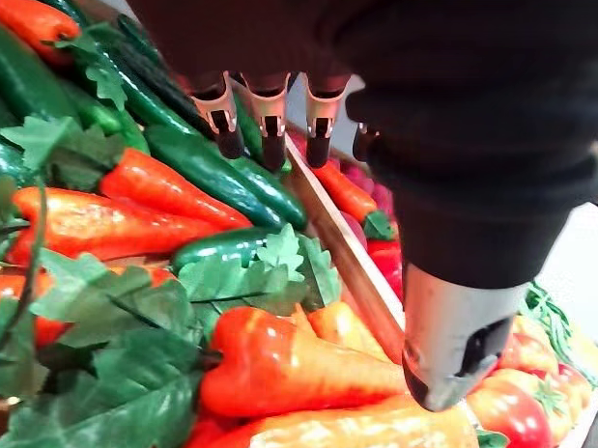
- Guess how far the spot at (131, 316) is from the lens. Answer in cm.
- It's about 11.3cm away.
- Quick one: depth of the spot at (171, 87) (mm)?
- Looks like 316mm.
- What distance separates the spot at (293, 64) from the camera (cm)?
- The spot at (293, 64) sits about 7.9cm away.
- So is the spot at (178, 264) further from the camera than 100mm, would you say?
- yes
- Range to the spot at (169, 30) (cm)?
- I'd say 7.6cm.
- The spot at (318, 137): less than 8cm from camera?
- no
